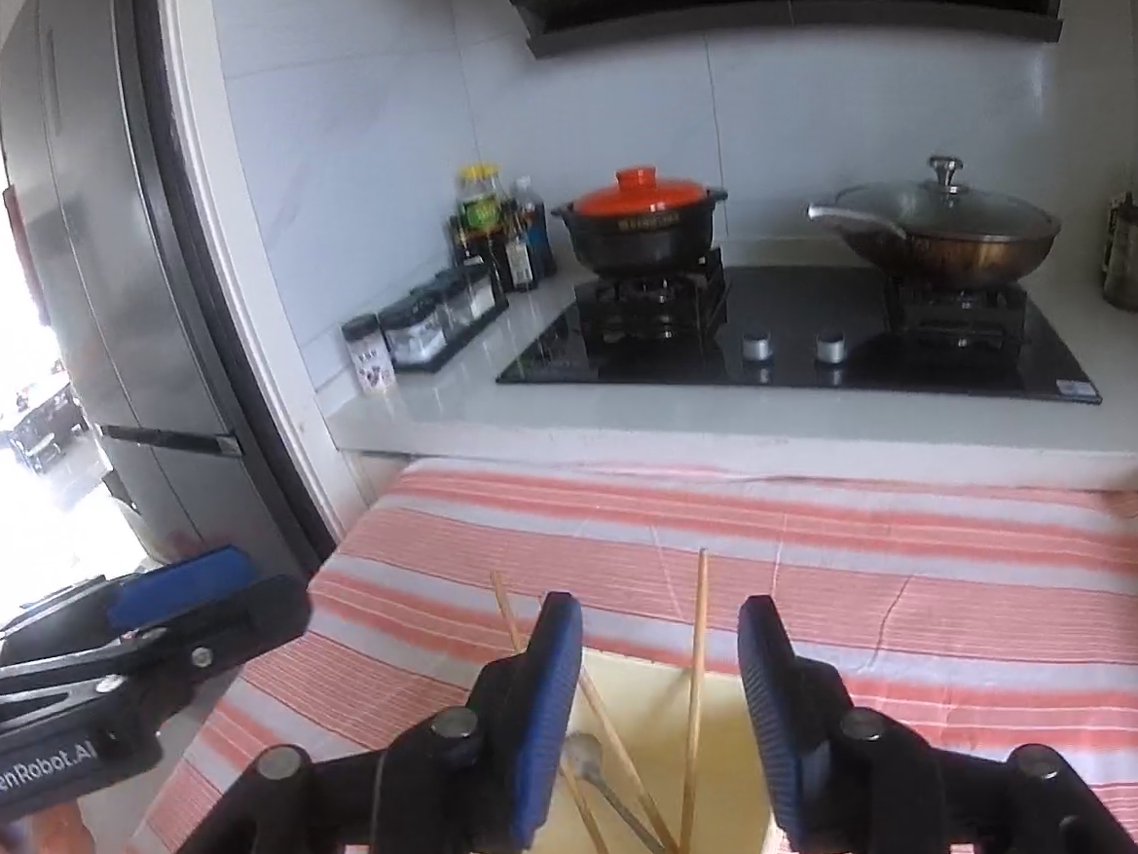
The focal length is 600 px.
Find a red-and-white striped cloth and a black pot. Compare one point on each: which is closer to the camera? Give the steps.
Red-and-white striped cloth: pixel (994, 618), depth: about 41.9 cm
Black pot: pixel (642, 244), depth: about 76.5 cm
Comparison: 41.9 < 76.5
Closer to the camera: red-and-white striped cloth
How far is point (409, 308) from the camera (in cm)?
80.5
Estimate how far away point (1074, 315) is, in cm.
74.8
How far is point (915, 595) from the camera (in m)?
0.458
